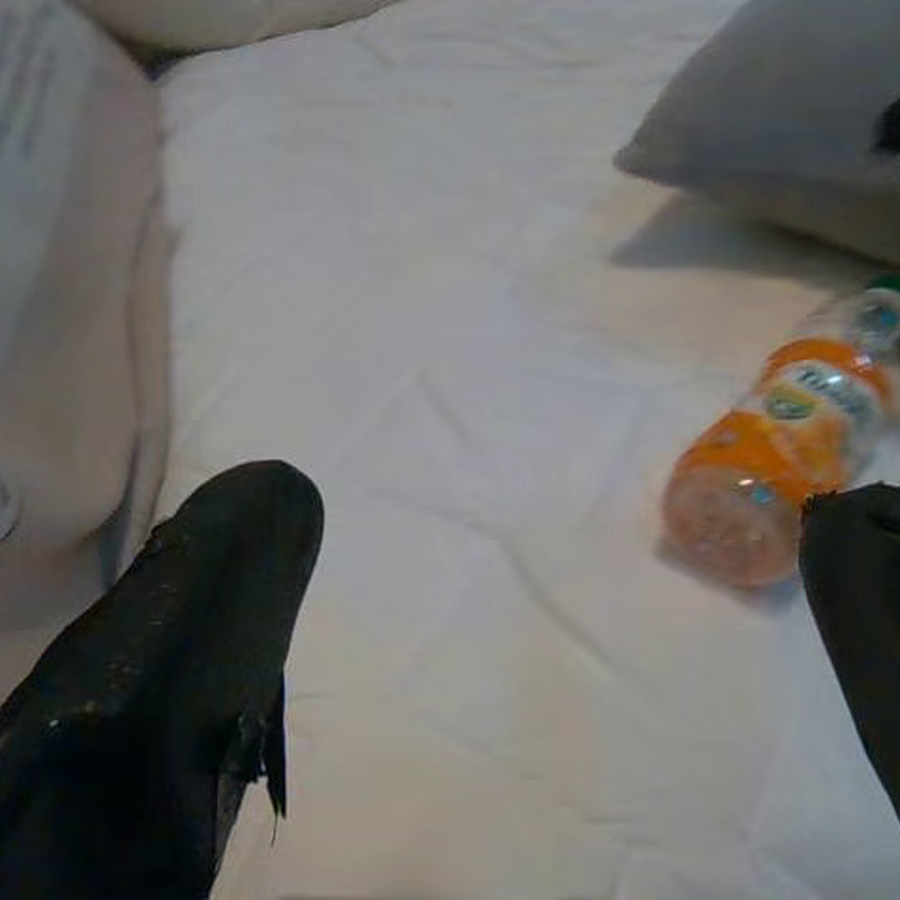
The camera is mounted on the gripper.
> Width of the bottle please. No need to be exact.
5 centimeters.
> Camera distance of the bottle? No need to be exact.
27 centimeters.
